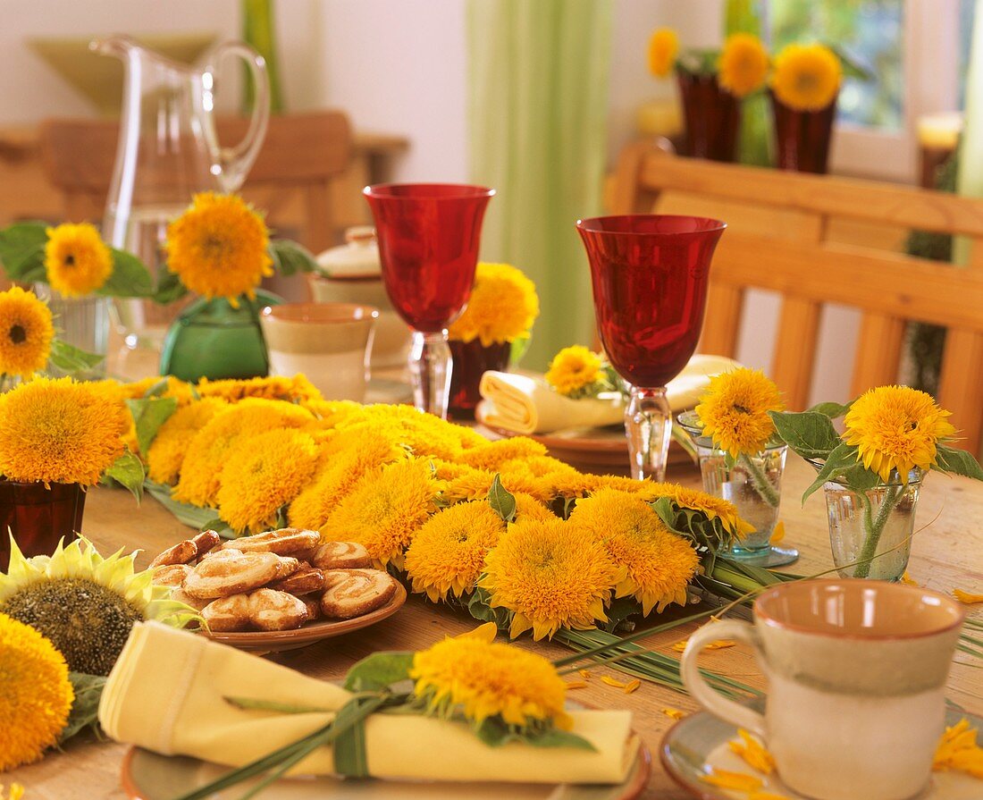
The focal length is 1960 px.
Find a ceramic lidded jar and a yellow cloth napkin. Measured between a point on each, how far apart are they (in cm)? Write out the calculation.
Ceramic lidded jar: at (363, 290), depth ≈ 164.7 cm
Yellow cloth napkin: at (399, 748), depth ≈ 87.1 cm
Offset in the image plane ≈ 25.5 cm
Depth offset = 164.7 − 87.1 = 77.6 cm
Straight-line distance = √(offset in the image plane² + depth offset²) = √(25.5² + 77.6²) = 81.7 cm
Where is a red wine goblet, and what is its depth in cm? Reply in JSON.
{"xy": [650, 313], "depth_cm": 115.8}
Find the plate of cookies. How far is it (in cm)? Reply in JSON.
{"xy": [276, 586], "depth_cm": 101.8}
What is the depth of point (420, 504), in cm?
110.2
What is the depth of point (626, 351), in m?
1.174
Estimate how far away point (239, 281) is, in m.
1.444
